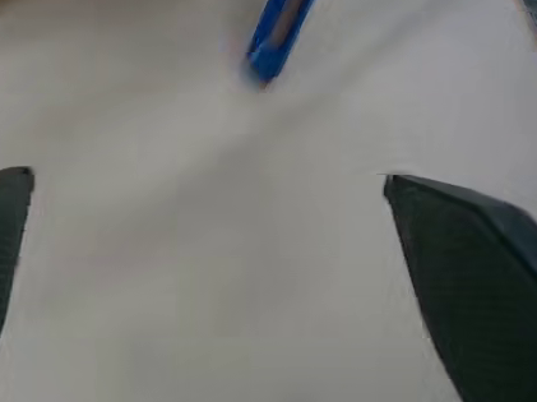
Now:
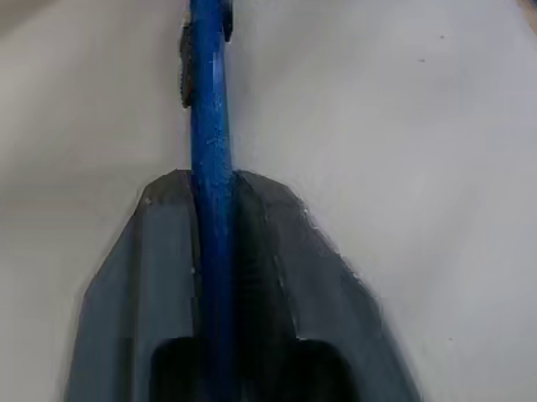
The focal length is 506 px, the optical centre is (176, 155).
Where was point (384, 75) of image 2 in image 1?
[442, 42]
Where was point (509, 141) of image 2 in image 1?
[519, 91]
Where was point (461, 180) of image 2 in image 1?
[485, 108]
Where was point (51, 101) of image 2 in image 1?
[212, 28]
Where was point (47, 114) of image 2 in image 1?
[210, 36]
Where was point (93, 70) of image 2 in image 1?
[241, 13]
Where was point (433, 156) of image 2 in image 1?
[469, 92]
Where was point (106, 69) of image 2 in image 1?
[250, 13]
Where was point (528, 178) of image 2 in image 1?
[528, 112]
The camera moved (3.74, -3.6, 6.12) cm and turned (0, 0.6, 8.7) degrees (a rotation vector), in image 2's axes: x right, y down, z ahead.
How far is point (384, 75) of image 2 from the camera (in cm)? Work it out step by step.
Same point in image 1: (442, 42)
Lens distortion: small
Corrected for the turn = (442, 42) rotated by (0, -0.6, -8.7) degrees = (415, 4)
Disparity in y = 4 - 75 = -71 px
Pixels from centre = 4 - 155 = -151 px
Depth = (focal length · move down - pixels from centre · move ahead) / disparity = (506 · (-3.6) - (-151) · 6.12) / (-71) = (-1821.6 - (-924.12)) / (-71) = -897.48 / (-71) = 12.6 cm
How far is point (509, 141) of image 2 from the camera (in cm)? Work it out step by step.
Same point in image 1: (519, 91)
Lens distortion: too large to triangulate
Depth by eye ≈ 10.9 cm
